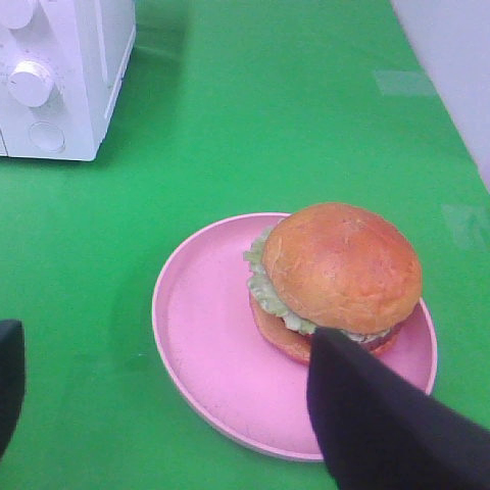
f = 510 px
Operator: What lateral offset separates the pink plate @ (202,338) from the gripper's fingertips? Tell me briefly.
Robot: 2.9 centimeters right.
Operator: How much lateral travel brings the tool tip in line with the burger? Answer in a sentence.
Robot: It's 10.7 centimeters right.
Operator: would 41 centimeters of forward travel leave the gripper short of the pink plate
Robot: no
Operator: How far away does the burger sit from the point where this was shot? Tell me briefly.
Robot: 32.4 centimeters or so.
